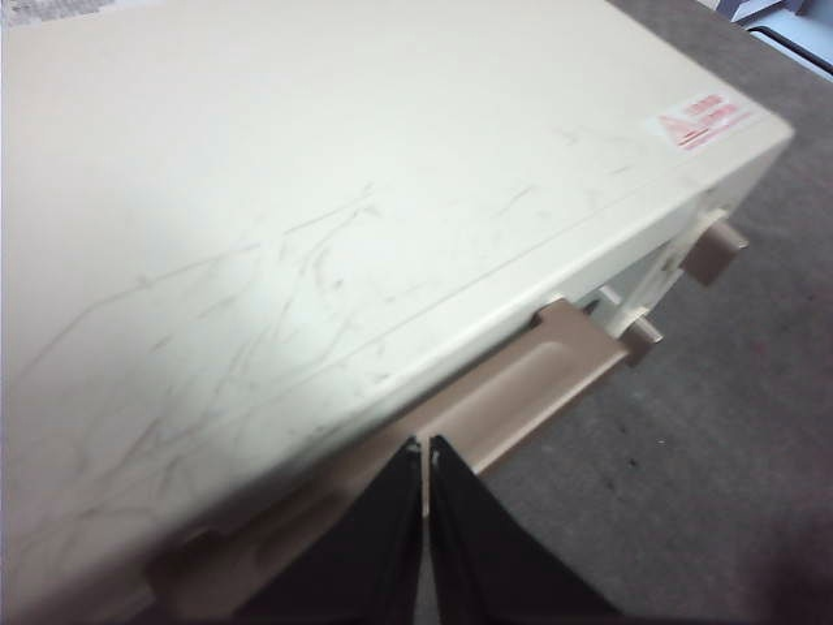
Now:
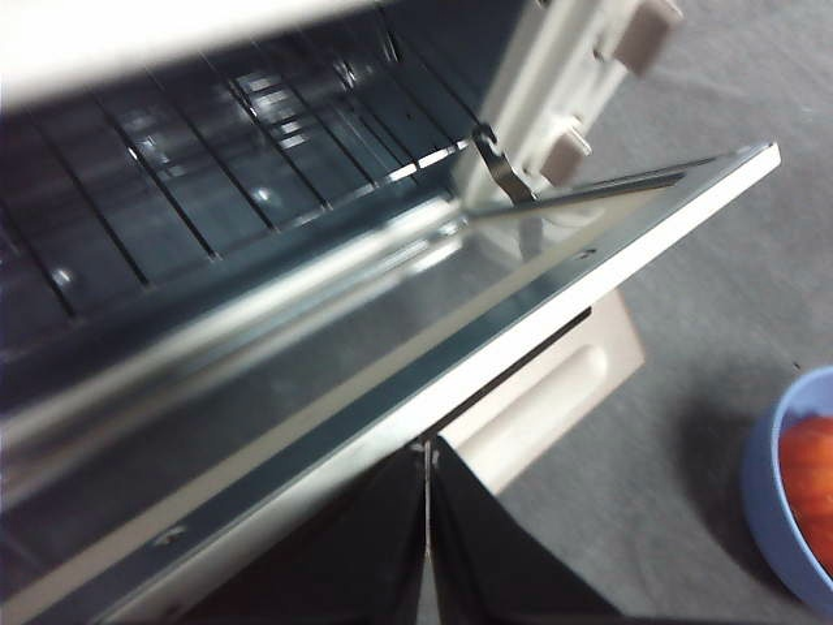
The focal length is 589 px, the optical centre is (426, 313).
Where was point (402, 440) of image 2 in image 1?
moved
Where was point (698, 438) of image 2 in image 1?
[790, 608]
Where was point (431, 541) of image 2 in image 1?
on the gripper
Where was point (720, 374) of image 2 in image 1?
[804, 535]
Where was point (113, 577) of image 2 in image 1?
on the gripper
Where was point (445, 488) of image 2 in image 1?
on the gripper
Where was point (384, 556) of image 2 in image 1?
on the gripper
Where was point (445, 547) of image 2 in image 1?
on the gripper
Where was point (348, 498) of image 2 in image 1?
on the gripper
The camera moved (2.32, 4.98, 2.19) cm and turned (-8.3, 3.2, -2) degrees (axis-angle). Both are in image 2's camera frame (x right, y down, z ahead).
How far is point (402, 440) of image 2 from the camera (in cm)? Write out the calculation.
In image 1: it moved, so can't triangulate
Depth ≈ 11.1 cm
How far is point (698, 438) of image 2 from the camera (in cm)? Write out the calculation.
In image 1: (790, 608)
Lens distortion: small
With the camera's turn undone = (790, 608) rotated by (8.3, -3.2, 2) degrees = (719, 511)
Parallax in y = 511 − 438 = 73 px
Pixels from centre = 511 − 313 = 198 px
Depth = (focal length × move down − pixels from centre × move ahead) / parallax = (589 × 4.98 − 198 × 2.19) / 73 = (2933.22 − 433.62) / 73 = 2499.6 / 73 = 34.2 cm
